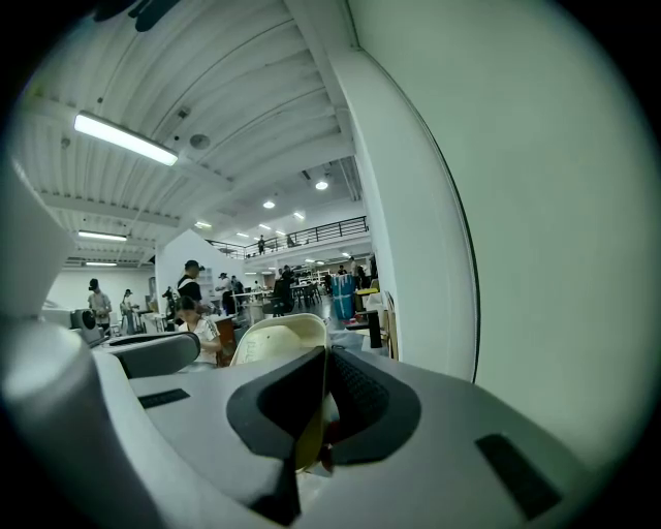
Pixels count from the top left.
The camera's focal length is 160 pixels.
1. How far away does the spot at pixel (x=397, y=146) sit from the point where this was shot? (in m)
0.427
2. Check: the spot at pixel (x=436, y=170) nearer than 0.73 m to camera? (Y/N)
Y
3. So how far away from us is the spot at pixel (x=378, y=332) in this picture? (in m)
0.663
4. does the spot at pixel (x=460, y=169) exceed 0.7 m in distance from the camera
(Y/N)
N
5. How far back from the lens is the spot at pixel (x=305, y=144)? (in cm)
176.4
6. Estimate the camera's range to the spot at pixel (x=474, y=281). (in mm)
345
